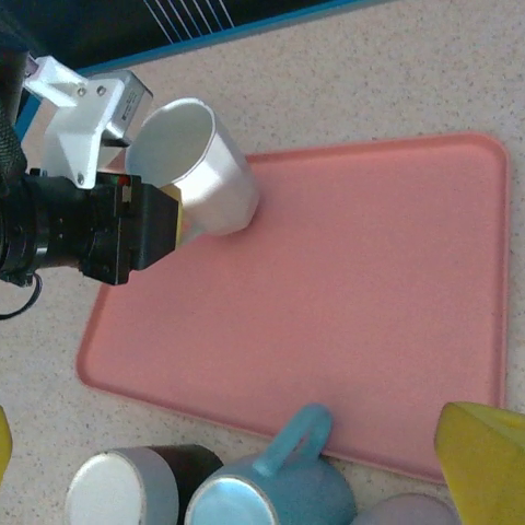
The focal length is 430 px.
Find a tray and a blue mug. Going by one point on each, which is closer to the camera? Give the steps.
Tray: at (358, 300), depth ≈ 34.3 cm
Blue mug: at (284, 486), depth ≈ 23.2 cm
Comparison: 23.2 < 34.3
Answer: blue mug
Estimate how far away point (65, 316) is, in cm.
50.8
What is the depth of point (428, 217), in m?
0.343
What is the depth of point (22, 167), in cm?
19.6
